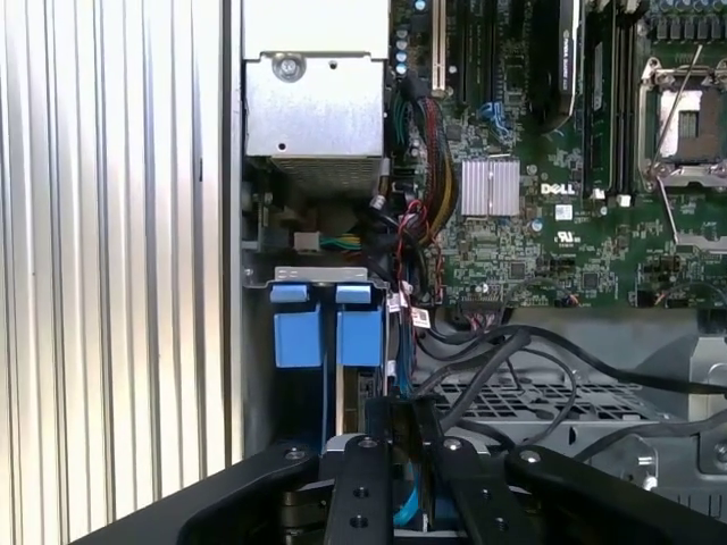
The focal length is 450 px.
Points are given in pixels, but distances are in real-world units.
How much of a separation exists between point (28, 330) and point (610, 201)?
472mm

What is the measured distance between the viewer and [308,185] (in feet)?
0.93

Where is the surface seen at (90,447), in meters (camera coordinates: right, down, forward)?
(-0.227, 0.141, 0.370)

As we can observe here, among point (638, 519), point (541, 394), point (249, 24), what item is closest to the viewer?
point (638, 519)

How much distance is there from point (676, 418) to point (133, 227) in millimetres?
415

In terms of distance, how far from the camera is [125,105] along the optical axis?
1.195 ft

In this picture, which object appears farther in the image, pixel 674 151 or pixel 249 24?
pixel 674 151

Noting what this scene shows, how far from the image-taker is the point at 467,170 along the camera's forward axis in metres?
0.34

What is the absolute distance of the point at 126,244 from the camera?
0.37 metres

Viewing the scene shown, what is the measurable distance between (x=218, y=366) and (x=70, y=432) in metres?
0.14

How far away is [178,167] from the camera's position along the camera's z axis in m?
0.37

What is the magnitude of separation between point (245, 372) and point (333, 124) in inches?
4.92

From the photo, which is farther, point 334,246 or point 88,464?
point 88,464

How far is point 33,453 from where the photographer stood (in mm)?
370

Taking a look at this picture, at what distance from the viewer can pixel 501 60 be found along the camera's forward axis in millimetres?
344

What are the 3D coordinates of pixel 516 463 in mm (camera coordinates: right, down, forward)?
(36, 43, 104)

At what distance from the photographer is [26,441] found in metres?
0.37

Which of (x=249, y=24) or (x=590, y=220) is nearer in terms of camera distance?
(x=249, y=24)

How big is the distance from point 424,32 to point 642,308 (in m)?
0.28

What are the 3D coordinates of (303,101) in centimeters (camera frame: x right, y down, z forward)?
(-2.7, -8.0, 20.3)

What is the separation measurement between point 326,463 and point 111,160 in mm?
351

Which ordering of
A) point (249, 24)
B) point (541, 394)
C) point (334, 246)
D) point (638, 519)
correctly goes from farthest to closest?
1. point (541, 394)
2. point (334, 246)
3. point (249, 24)
4. point (638, 519)

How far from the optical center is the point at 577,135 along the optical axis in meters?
0.35
